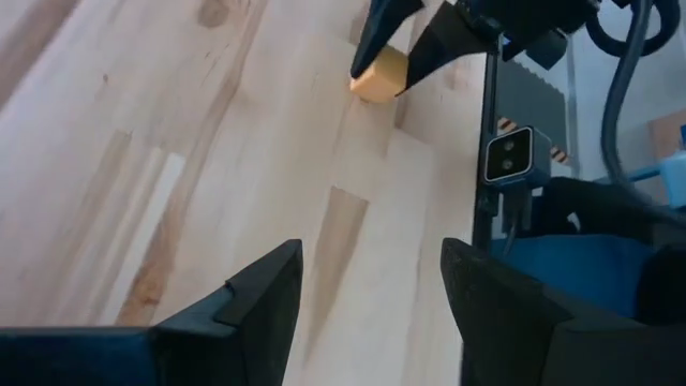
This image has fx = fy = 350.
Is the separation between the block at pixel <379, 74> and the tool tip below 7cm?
No

